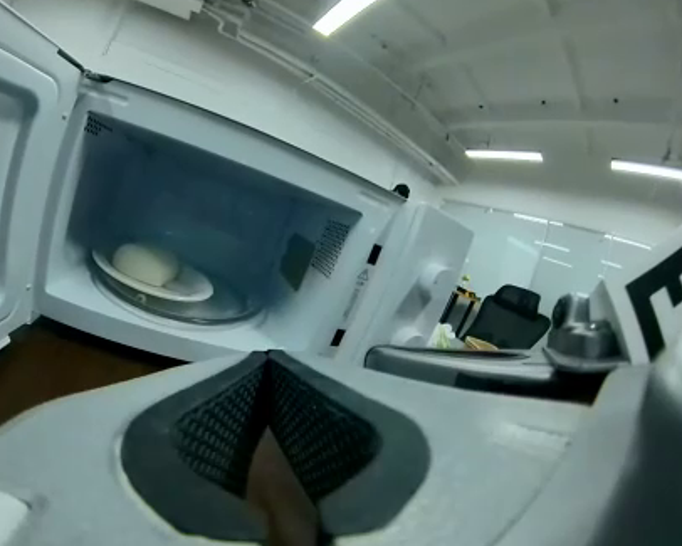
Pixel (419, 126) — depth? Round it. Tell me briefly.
160in.

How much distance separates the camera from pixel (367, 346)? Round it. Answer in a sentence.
The camera is 11in from pixel (367, 346).

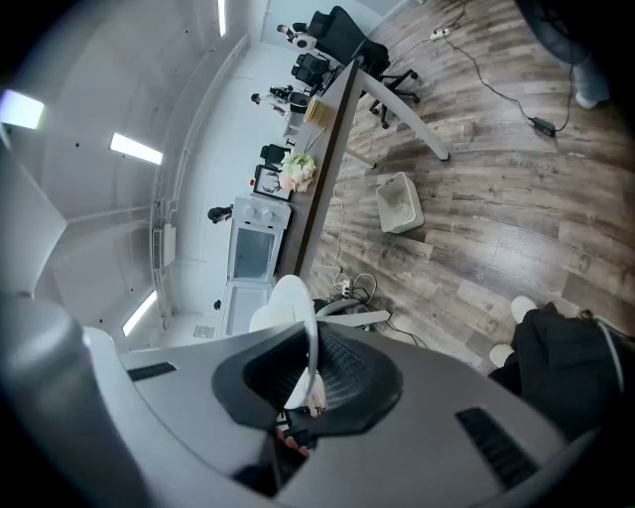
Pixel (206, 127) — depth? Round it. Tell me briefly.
98in.

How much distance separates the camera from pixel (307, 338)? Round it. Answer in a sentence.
The camera is 4in from pixel (307, 338).

